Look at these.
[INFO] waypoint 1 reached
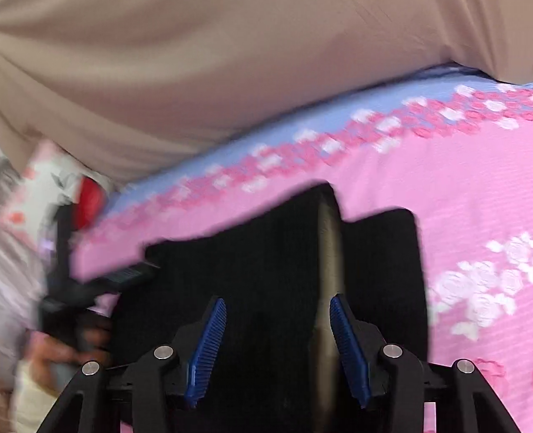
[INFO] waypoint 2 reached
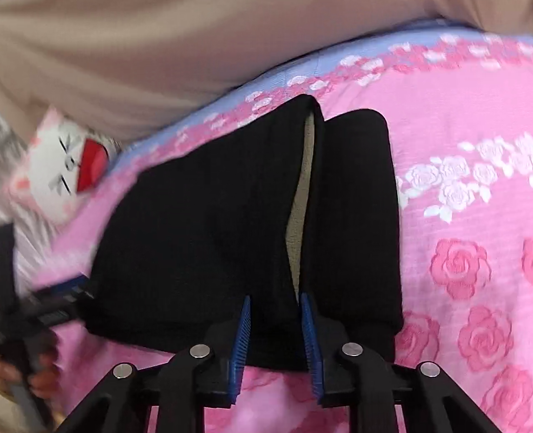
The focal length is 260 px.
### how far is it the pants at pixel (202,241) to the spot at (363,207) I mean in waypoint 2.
11.3 cm

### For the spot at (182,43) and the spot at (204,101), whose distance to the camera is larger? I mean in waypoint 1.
the spot at (204,101)

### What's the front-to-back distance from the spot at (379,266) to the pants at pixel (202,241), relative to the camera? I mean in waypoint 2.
6.1 cm

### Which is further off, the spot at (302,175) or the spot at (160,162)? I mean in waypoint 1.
the spot at (160,162)

